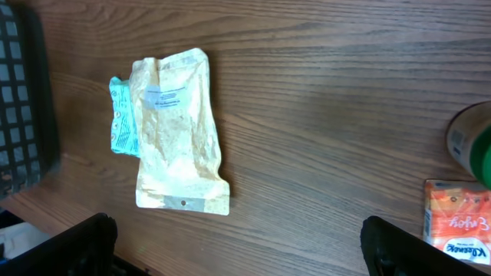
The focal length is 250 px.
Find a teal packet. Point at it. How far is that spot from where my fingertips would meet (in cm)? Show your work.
Where the fingertips would meet: pixel (242, 228), depth ≈ 9.5 cm
Teal packet: pixel (123, 122), depth ≈ 39.5 cm
Ahead = object depth - fingertip depth = 39.5 - 9.5 = 30.0 cm
Right of the fingertips ≈ -19.1 cm
Down from the fingertips ≈ -5.8 cm
Total distance = √(ahead² + right² + down²) = √(30.0² + (-19.1)² + (-5.8)²) = 36.0 cm
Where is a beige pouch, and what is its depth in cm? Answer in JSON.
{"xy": [178, 131], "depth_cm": 33.6}
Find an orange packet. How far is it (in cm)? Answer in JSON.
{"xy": [456, 222], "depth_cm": 23.3}
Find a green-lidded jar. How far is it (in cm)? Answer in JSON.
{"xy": [472, 142], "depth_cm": 19.1}
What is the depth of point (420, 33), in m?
0.234
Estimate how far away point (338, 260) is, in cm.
32.2
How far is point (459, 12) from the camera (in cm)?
22.0
